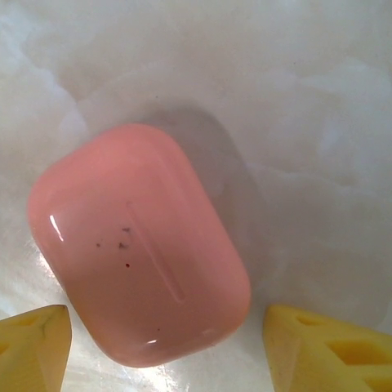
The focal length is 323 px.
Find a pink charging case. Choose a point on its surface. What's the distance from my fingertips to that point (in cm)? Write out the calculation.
Where the fingertips would meet: at (167, 320), depth: about 9.3 cm
Pink charging case: at (136, 246), depth: about 7.1 cm
Ahead = object depth - fingertip depth = 7.1 - 9.3 = -2.2 cm
Right of the fingertips: about -0.7 cm
Down from the fingertips: about -2.5 cm
Total distance = sqrt(ahead^2 + right^2 + down^2) = sqrt((-2.2)^2 + (-0.7)^2 + (-2.5)^2) = 3.4 cm
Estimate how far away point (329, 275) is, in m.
0.089
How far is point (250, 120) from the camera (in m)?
0.085
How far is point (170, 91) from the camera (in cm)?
8.6
